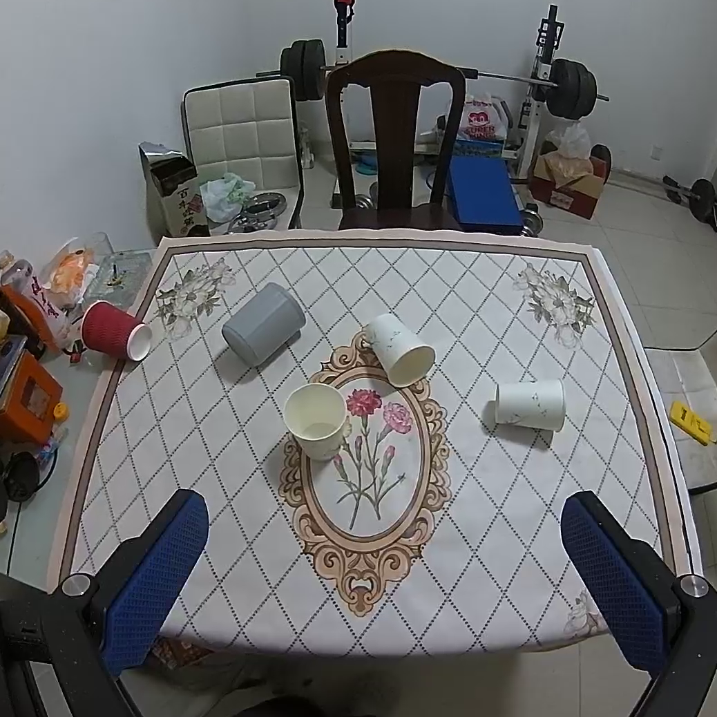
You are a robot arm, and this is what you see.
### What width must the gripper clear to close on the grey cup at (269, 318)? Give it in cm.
11.4 cm

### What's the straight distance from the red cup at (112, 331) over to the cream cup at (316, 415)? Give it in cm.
37.3 cm

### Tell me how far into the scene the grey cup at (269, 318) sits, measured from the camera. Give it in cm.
57.7 cm

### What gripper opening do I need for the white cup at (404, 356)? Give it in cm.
6.0 cm

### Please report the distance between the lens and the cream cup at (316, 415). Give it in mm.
505 mm

